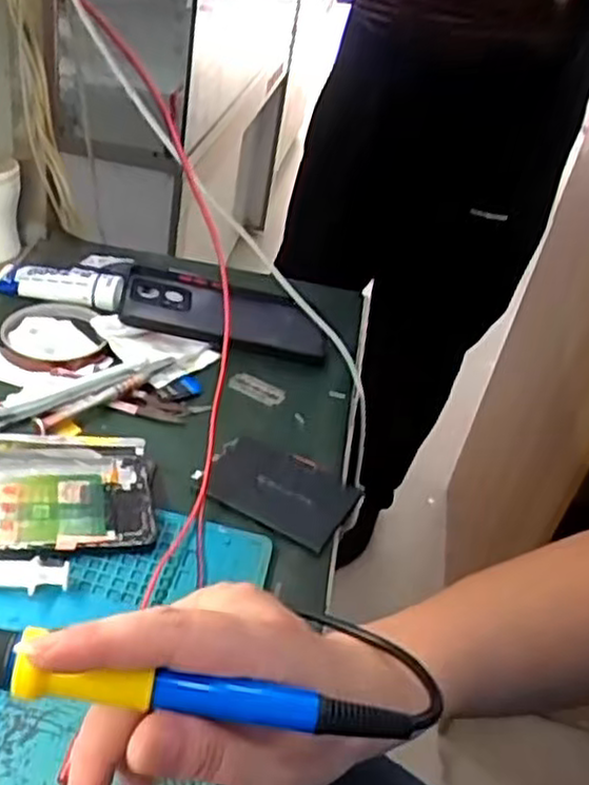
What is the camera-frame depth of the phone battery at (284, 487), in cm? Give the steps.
Edges: (216, 454), (345, 522)
Physical size across the line of sight ≈ 9.1 cm
Apparent size = √((345 - 216)² + (522 - 454)²) = 146 px
Focal length ≈ 770 px
Distance from the camera = focal length × physical size / apparent size = 770 × 9.1 / 146 = 48.0 cm
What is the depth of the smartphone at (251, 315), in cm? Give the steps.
Edges: (122, 295), (324, 337)
Physical size across the line of sight ≈ 16.5 cm
Apparent size = √((324 - 122)² + (337 - 295)²) = 206 px
Distance from the camera = focal length × physical size / apparent size = 770 × 16.5 / 206 = 61.7 cm
